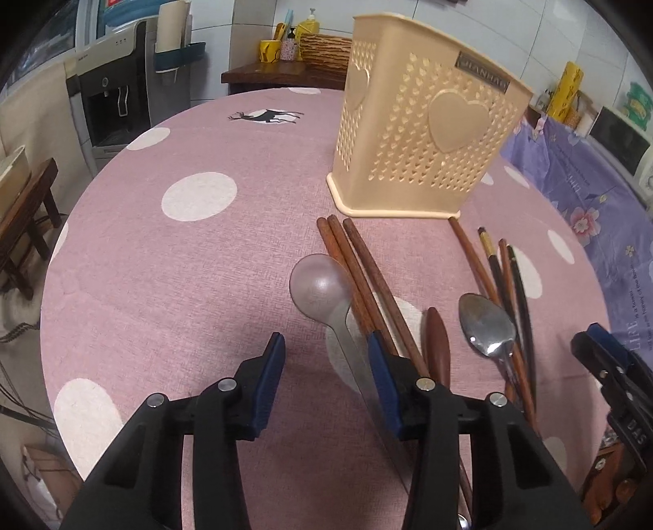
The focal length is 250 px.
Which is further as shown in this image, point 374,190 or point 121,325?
point 374,190

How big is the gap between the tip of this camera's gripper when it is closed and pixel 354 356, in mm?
18

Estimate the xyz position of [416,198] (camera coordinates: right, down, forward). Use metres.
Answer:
(0.075, -0.063, 0.196)

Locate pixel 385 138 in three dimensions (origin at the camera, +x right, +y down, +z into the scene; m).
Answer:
(0.037, -0.088, 0.142)

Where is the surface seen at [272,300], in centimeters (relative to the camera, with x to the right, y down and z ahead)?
(-3.2, 1.6, 14.4)

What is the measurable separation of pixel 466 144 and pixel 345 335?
16.3cm

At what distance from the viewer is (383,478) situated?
9.3cm

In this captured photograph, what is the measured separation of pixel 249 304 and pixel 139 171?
0.705ft

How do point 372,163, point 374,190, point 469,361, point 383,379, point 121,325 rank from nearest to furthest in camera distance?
point 383,379 → point 121,325 → point 469,361 → point 372,163 → point 374,190

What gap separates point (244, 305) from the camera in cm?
13.9

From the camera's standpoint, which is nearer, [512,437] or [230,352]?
[512,437]

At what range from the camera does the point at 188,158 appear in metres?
0.219

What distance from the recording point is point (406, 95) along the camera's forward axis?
0.115 metres

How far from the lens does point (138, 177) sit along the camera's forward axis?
7.62 inches

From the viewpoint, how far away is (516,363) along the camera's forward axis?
12.7 cm

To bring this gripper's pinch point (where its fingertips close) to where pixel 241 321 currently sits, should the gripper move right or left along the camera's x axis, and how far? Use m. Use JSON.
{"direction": "left", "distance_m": 0.048}

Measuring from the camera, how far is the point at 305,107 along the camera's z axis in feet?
1.145

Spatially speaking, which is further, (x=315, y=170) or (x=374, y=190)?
(x=315, y=170)

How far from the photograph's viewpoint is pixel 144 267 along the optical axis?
13.9 centimetres

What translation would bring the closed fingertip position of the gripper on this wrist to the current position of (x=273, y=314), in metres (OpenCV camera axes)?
(-0.030, -0.012, 0.009)

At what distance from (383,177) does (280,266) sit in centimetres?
9.8

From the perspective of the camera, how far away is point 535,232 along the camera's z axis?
0.261 m

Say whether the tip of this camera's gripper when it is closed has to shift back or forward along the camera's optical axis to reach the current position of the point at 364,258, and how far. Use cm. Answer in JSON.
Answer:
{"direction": "forward", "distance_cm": 3.6}

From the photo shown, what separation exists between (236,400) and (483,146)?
22.5 centimetres

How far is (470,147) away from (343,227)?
122 mm

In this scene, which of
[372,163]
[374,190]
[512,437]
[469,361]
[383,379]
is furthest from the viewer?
[374,190]
